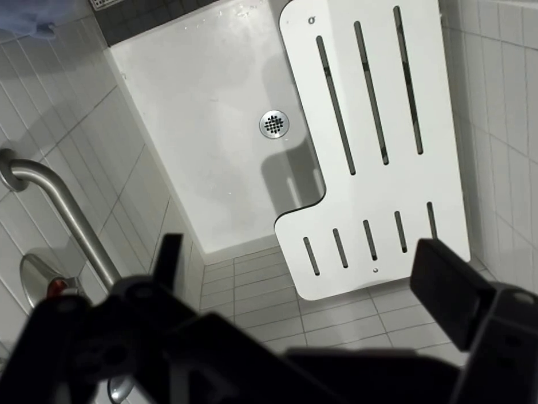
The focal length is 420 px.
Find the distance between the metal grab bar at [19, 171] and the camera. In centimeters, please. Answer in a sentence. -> It's 74.7 cm away.
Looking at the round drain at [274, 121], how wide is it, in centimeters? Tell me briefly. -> Maybe 11.0 cm.
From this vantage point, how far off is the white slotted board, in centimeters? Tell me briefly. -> Approximately 119.6 cm.
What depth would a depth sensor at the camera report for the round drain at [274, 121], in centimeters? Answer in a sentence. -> That's 161.6 cm.
